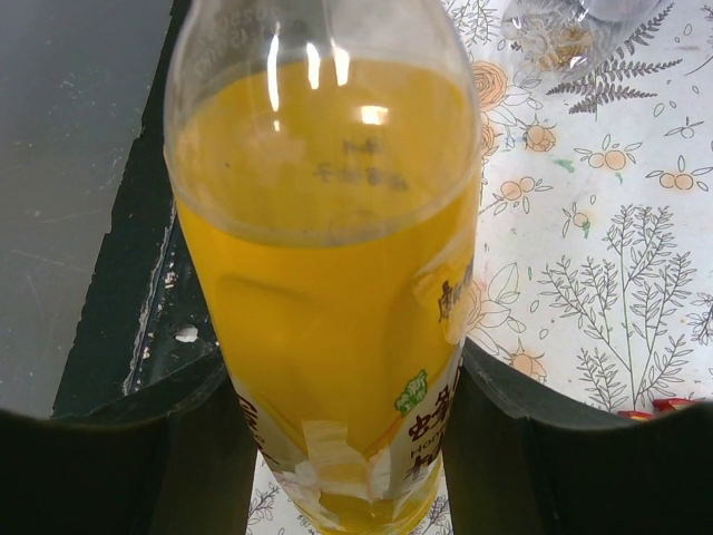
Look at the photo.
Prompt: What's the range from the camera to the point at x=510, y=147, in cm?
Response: 27 cm

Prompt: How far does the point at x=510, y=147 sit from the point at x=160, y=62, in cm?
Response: 29 cm

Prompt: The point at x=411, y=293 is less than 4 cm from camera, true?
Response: no

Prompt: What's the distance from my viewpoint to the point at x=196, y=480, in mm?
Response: 77 mm

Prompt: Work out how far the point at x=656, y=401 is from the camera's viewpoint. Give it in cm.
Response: 21 cm

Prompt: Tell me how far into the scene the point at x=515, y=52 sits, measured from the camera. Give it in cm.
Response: 29 cm

